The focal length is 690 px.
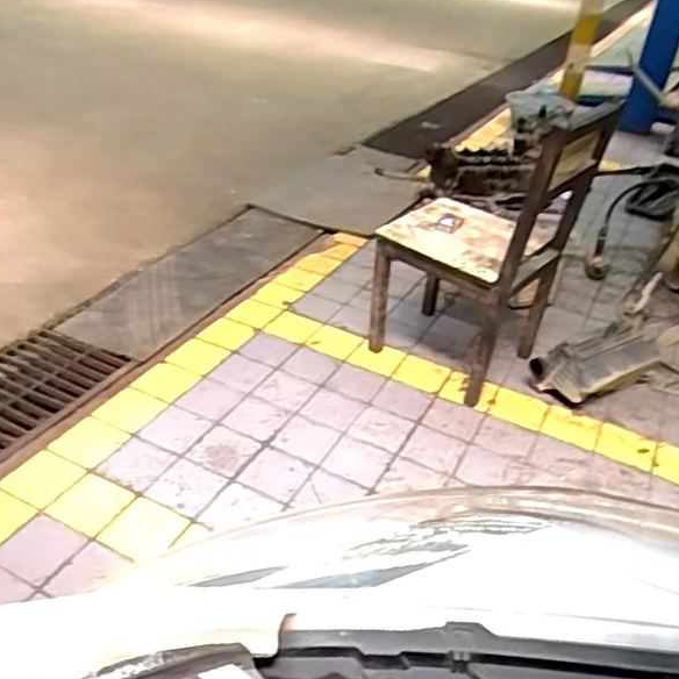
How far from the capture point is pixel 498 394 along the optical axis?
1.999m

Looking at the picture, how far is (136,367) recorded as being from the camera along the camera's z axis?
205.5 cm

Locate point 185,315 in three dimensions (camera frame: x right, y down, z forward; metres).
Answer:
(-0.500, -0.077, 2.241)

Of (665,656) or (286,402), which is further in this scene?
(286,402)

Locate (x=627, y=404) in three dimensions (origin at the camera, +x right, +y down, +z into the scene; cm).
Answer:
(83.9, 18.8, 202.2)

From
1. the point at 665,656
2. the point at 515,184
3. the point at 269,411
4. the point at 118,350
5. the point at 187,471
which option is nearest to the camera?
the point at 665,656

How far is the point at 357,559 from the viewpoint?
0.509m

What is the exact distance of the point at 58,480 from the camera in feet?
5.402

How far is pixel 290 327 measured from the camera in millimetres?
2240

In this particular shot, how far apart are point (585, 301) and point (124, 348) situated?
158.4cm

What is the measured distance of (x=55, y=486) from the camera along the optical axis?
1645 mm

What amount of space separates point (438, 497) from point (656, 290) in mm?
2322

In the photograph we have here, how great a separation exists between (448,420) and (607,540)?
4.730 ft

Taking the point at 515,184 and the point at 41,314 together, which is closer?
the point at 41,314

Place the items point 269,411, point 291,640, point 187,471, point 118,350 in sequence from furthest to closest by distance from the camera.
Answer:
point 118,350 → point 269,411 → point 187,471 → point 291,640

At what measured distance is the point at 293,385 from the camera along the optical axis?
1.974m

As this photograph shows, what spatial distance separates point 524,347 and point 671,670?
1821 millimetres

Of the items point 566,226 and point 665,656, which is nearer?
point 665,656

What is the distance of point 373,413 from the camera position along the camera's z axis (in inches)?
74.77

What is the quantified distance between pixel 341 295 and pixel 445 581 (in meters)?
1.908

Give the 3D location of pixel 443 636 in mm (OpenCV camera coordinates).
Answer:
(60, 171, 398)

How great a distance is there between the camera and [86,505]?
160.8 cm

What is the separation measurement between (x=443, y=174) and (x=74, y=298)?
134.6cm
